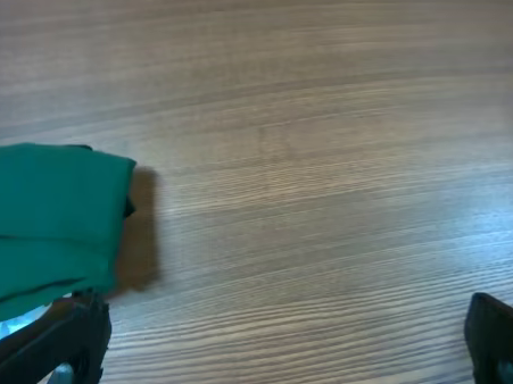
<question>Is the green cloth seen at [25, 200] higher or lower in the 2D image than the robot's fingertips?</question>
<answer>higher</answer>
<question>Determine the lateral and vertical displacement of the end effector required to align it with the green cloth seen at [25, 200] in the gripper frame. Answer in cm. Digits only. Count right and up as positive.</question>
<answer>(-24.3, -9.2)</answer>
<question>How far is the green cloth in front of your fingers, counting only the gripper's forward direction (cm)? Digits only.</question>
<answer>22.2</answer>
